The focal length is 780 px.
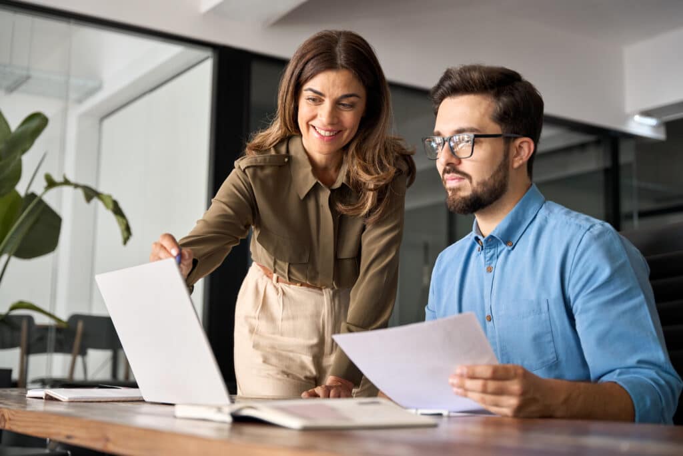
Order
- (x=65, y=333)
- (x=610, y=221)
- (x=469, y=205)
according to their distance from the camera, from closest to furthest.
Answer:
(x=469, y=205) < (x=65, y=333) < (x=610, y=221)

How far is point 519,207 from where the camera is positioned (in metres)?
1.48

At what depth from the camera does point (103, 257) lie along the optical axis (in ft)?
12.6

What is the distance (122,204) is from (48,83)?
70cm

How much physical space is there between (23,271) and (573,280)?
3068mm

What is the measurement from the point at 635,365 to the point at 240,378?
95 centimetres

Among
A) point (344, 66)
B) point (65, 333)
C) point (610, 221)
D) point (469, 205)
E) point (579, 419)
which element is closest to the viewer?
point (579, 419)

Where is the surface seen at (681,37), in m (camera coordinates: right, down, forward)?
(2.45, -1.38, 5.60)

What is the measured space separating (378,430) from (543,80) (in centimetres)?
506

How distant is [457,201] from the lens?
1549mm

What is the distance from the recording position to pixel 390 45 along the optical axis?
4.89m

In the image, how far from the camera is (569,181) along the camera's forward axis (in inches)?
224

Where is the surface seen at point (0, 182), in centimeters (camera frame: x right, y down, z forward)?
(-135, -18, 306)

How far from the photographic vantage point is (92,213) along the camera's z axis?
3846 mm

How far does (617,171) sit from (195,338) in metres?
5.37

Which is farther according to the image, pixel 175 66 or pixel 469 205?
pixel 175 66

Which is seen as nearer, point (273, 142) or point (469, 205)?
point (469, 205)

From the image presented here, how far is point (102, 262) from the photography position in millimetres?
3850

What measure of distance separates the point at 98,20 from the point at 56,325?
1535 mm

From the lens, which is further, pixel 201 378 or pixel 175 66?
pixel 175 66

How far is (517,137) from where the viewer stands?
1.56m

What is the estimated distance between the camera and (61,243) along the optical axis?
3.77m

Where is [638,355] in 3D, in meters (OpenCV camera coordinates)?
(0.45, 0.19, 1.18)
